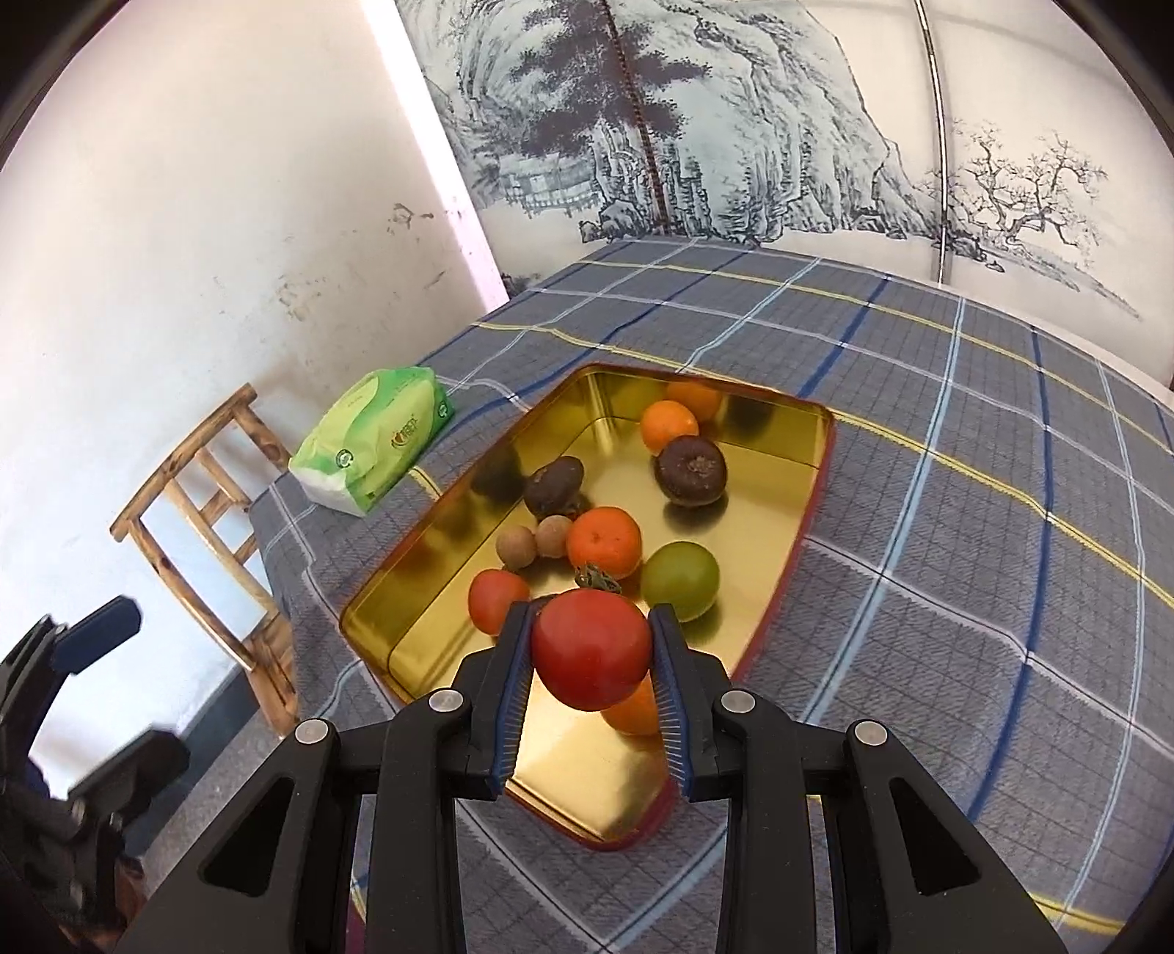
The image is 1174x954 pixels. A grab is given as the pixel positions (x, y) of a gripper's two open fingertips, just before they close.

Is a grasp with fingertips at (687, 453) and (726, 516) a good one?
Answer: Yes

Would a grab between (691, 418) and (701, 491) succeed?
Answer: No

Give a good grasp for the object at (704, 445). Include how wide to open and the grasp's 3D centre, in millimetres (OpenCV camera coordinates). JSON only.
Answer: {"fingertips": [[642, 492], [745, 481]], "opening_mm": 62, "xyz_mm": [62, -6, 261]}

